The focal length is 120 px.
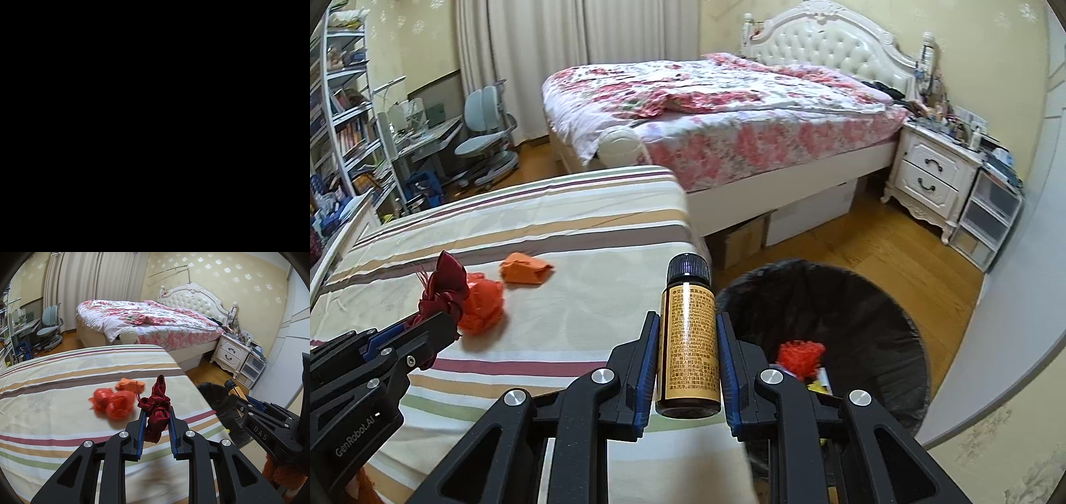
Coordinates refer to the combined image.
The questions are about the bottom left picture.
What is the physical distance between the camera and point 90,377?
0.248m

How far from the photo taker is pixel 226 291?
143.7cm

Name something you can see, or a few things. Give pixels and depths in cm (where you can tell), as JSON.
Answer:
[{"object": "orange packet", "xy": [130, 386], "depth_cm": 22.9}, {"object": "crumpled dark red cloth", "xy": [158, 407], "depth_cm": 11.2}, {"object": "brown bottle", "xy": [233, 388], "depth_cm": 16.4}, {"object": "striped tabletop", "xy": [48, 403]}, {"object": "black-lined trash bin", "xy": [217, 395], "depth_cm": 44.9}, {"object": "striped bench", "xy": [48, 387]}]

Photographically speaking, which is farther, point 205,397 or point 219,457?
point 205,397

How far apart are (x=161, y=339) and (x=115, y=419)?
720mm

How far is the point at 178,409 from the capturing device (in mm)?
229

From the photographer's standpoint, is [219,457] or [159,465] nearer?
[219,457]

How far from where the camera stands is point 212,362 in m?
1.847

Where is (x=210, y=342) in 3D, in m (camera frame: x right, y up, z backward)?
(0.749, 0.557, -1.459)

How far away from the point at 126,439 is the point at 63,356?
383 millimetres

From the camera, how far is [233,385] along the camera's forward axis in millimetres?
168

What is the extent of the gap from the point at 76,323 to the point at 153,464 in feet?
7.594

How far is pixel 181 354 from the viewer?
1115 millimetres

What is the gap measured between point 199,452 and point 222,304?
2493 millimetres

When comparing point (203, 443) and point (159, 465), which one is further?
point (159, 465)

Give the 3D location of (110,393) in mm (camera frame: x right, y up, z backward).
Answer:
(-77, -18, -187)

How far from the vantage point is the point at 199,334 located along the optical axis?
1.111 metres

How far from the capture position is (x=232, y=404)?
15.7 cm
